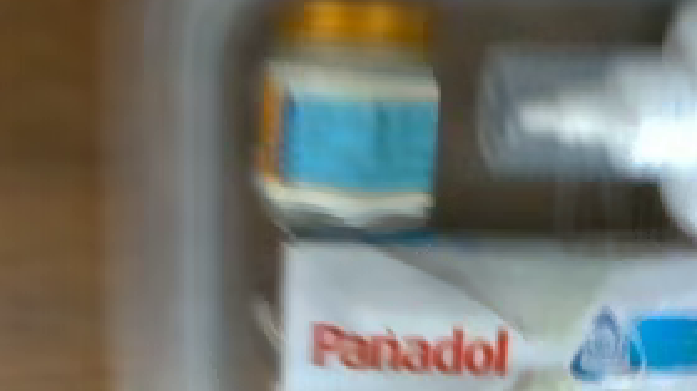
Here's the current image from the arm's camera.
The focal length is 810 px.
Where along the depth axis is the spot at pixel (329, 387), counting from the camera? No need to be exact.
20 centimetres
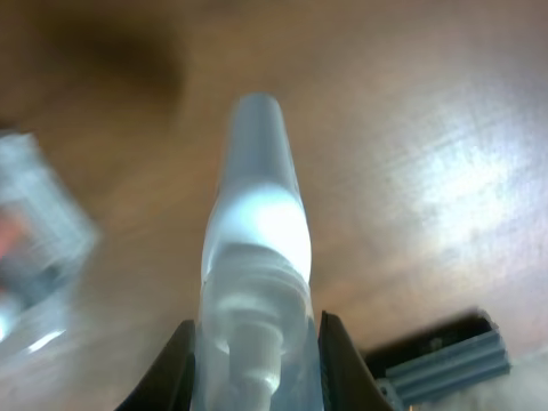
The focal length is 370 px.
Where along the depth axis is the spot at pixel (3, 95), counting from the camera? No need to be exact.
23 centimetres
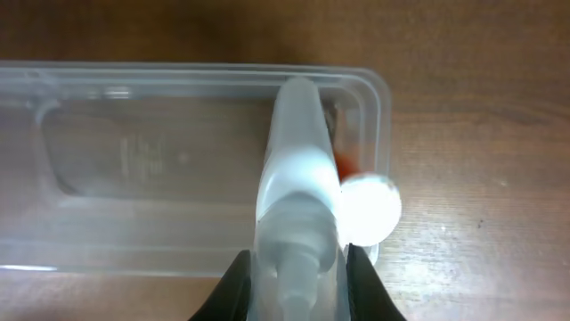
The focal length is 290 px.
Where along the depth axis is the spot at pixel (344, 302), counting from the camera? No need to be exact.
6 centimetres
